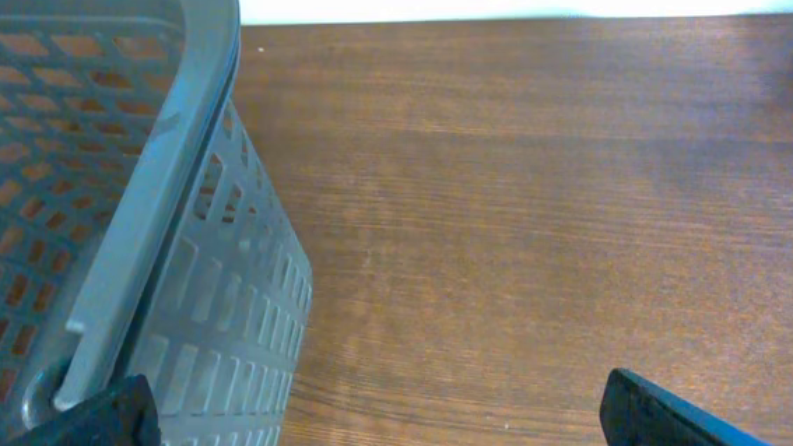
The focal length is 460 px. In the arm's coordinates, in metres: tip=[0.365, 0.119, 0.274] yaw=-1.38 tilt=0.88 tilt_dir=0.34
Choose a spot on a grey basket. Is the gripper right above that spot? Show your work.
Grey basket: at (120, 264)
Spot straight below the gripper: (440, 424)
Error right in the picture ~ -0.070 m
Error up in the picture ~ 0.034 m
Picture right, in the arm's axes = (cos(yaw), sin(yaw)) = (cos(-1.38), sin(-1.38)) = (0.190, -0.982)
Picture up, in the arm's axes = (-sin(yaw), cos(yaw)) = (0.982, 0.190)
Move = error right * picture right + error up * picture up = -0.070 * (0.190, -0.982) + 0.034 * (0.982, 0.190) = (0.020, 0.075) m
Goal = tip + move = (0.365, 0.119) + (0.020, 0.075) = (0.385, 0.194) m
Distance to move = sqrt(0.020**2 + 0.075**2) = 0.078 m
Lined up (within 0.02 m)? 0.078 >= 0.02, so no
